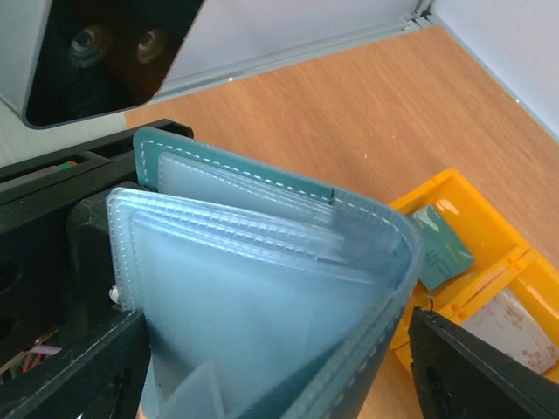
[request] For this image, determine the depth of pixel (374, 153). (Unit: meters) A rough figure will do.
[reply] 0.49m
[request] How far off is pixel (383, 109) from pixel (511, 243)? (Unit: meters) A rough figure will do.
[reply] 0.27m
[request] Given 0.2m, is pixel (368, 218) nearer the camera than that?
[reply] Yes
[request] What distance separates pixel (383, 109) from the camera? (Unit: meters) A rough figure will do.
[reply] 0.53m
